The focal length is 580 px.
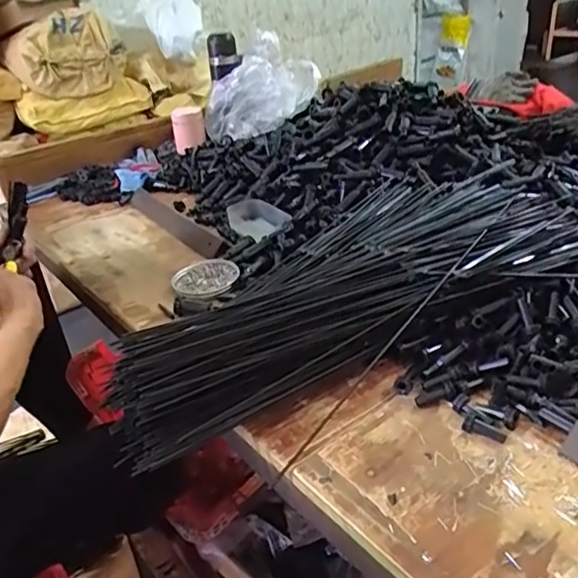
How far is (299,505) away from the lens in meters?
0.52

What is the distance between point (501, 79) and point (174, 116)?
2.314 feet

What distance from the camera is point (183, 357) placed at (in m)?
0.54

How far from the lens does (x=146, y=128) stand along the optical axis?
124.2 centimetres

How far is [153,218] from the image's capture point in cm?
98.5

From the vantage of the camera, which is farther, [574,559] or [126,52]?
[126,52]

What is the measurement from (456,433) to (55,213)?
0.85 metres

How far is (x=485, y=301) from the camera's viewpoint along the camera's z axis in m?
0.61

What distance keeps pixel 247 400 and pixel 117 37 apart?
2006 mm

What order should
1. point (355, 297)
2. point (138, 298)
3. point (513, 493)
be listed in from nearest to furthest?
point (513, 493) → point (355, 297) → point (138, 298)

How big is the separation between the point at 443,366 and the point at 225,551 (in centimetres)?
64.2

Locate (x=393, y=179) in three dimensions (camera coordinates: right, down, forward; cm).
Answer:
(15.7, -16.4, 87.1)

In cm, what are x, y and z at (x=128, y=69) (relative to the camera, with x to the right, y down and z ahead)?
(-60.2, -82.6, 218.0)

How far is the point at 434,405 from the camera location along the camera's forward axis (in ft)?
1.81

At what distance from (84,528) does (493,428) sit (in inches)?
19.91

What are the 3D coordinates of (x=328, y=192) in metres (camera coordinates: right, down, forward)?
(0.060, -0.146, 0.875)

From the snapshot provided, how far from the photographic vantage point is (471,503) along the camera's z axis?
1.496 feet

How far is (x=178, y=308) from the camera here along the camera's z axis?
28.41 inches

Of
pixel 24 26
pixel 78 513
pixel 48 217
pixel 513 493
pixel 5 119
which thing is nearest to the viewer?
pixel 513 493

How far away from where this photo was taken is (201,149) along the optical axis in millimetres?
1134

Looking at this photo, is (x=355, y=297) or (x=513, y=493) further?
(x=355, y=297)

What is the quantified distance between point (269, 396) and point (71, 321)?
189.2 cm

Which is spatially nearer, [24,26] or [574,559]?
[574,559]
